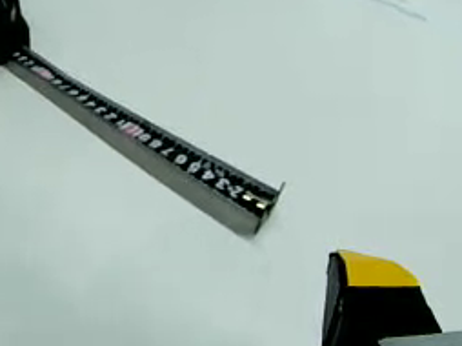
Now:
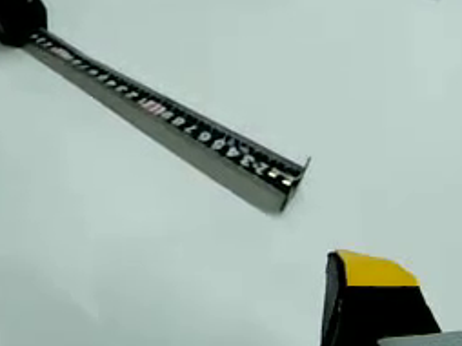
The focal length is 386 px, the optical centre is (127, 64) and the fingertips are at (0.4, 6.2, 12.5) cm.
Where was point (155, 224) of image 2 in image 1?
[130, 244]
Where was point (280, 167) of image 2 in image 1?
[254, 191]
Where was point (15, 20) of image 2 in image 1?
out of view
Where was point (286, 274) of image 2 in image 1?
[262, 292]
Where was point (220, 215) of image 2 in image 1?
[196, 236]
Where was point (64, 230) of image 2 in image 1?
[42, 246]
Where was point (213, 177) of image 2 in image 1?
[188, 199]
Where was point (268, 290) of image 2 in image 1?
[242, 309]
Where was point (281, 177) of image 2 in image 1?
[255, 200]
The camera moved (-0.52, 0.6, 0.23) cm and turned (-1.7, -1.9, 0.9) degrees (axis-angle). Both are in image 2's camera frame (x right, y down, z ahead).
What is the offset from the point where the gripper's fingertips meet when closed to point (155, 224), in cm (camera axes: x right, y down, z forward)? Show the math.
Same point in image 1: (130, 244)
Lens distortion: too large to triangulate
Depth by eye ≈ 17.9 cm
Right of the camera ≈ 1.4 cm
Down from the camera ≈ 7.9 cm
Offset = (right, down, depth) - fingertips = (1.4, 7.9, 17.9) - (0.4, 6.2, 12.5) = (1.0, 1.7, 5.4) cm
Between the fingers? no
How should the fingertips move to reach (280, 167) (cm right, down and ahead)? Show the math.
Same point in image 1: (254, 191)
Lens distortion: too large to triangulate
Depth by eye ≈ 19.0 cm
Right of the camera ≈ 8.2 cm
Down from the camera ≈ 5.5 cm
Offset = (right, down, depth) - fingertips = (8.2, 5.5, 19.0) - (0.4, 6.2, 12.5) = (7.8, -0.7, 6.5) cm
Between the fingers? no
